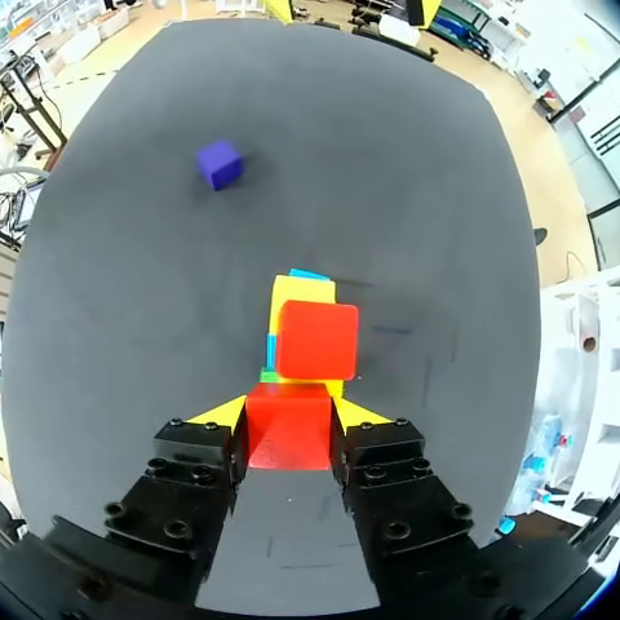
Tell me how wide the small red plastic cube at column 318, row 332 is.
To fit around the small red plastic cube at column 318, row 332, the fingers should spread 3.1 centimetres.
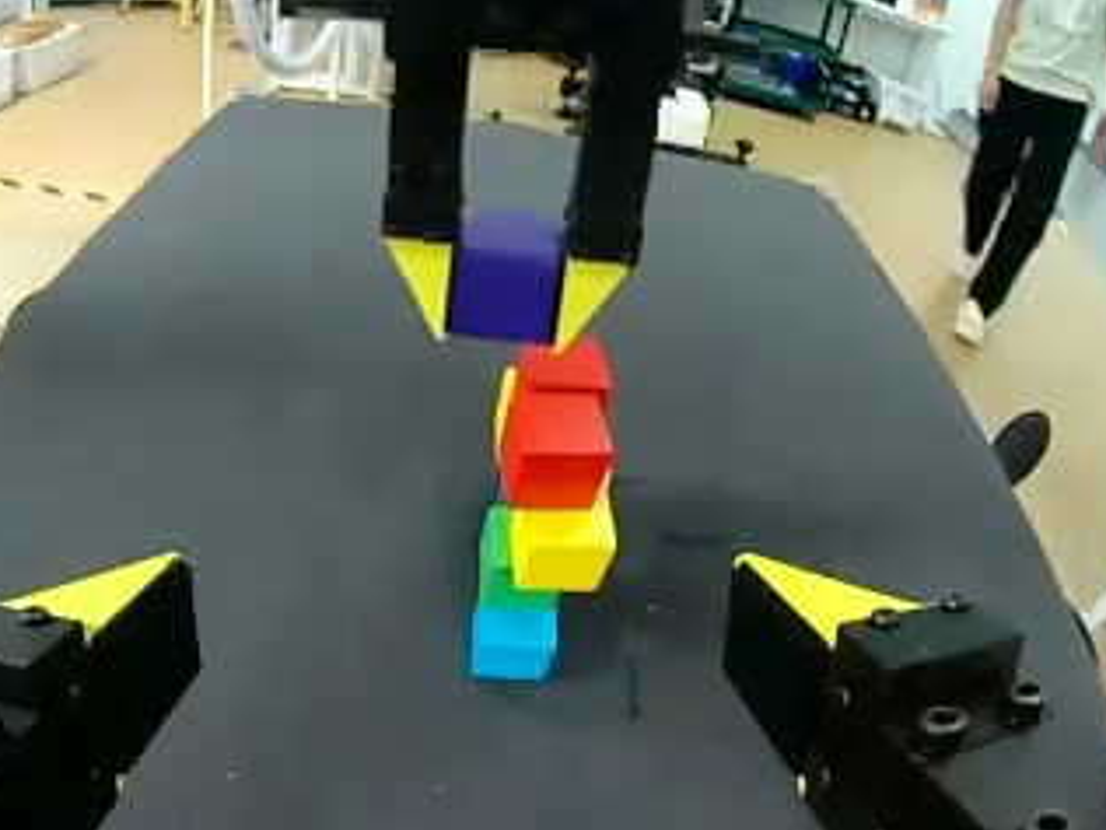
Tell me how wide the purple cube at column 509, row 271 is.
To fit around the purple cube at column 509, row 271, the fingers should spread 3.2 centimetres.
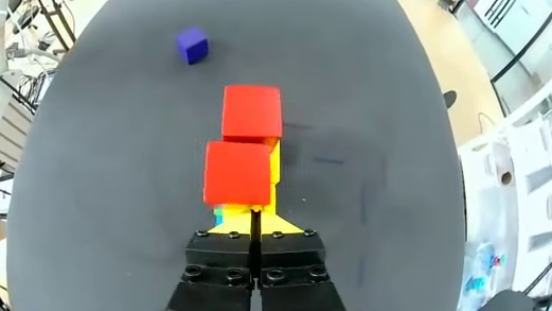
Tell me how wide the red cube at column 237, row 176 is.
To fit around the red cube at column 237, row 176, the fingers should spread 2.9 centimetres.
